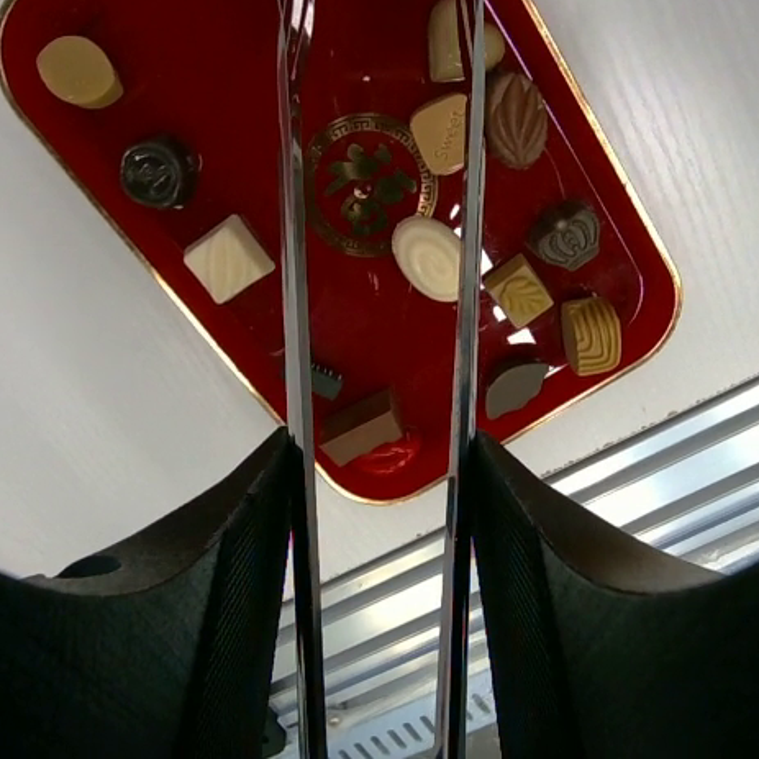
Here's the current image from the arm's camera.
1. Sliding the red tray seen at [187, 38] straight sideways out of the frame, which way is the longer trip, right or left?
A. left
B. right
B
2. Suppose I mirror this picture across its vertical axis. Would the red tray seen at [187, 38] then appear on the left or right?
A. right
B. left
A
